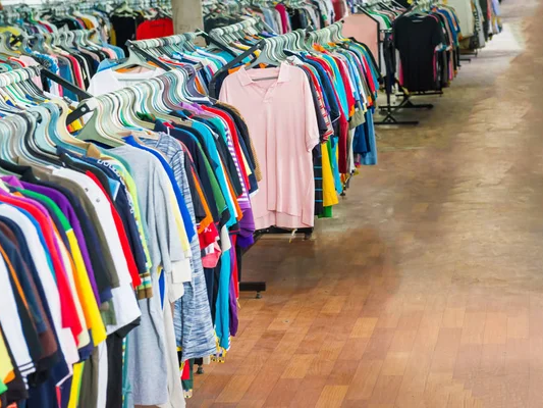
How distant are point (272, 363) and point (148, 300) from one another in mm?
1712

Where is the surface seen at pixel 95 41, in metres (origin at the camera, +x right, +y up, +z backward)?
(-1.54, 1.42, -8.24)

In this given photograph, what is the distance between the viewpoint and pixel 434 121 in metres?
11.8

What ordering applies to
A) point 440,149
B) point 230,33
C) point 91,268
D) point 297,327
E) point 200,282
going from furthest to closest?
point 440,149 > point 230,33 > point 297,327 > point 200,282 > point 91,268

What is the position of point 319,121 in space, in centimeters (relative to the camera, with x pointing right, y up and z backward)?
(28, 49, -559)

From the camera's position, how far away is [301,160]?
5624 millimetres

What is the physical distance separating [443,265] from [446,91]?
791cm

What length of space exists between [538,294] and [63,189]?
3788mm

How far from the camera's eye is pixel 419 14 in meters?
11.3

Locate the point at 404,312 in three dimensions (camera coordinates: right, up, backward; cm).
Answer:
(79, -64, -556)

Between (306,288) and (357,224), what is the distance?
1535 millimetres

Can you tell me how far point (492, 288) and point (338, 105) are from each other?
4.90 ft

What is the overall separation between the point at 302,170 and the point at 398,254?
1378 millimetres

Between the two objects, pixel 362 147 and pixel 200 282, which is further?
pixel 362 147

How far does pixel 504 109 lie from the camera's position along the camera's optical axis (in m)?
12.1

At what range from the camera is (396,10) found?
11600 mm

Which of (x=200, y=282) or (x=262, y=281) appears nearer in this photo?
(x=200, y=282)

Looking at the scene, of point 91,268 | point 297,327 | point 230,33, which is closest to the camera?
point 91,268

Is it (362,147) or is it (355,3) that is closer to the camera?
(362,147)

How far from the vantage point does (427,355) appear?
4921mm

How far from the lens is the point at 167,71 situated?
4589 millimetres

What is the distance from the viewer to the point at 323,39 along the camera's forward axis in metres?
7.06

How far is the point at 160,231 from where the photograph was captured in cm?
328
